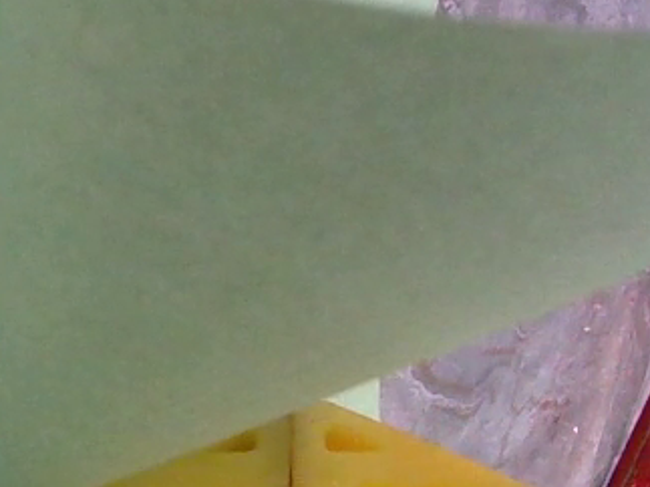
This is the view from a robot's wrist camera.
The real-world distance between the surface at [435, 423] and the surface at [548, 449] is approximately 0.113 meters.
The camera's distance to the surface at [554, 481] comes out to 0.277 meters.
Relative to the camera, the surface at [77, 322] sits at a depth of 0.057 meters.
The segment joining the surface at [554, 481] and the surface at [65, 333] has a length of 0.249 meters.
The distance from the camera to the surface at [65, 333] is 0.057 meters.
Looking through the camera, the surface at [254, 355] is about 0.065 meters away.
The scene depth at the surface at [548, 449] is 0.253 meters.
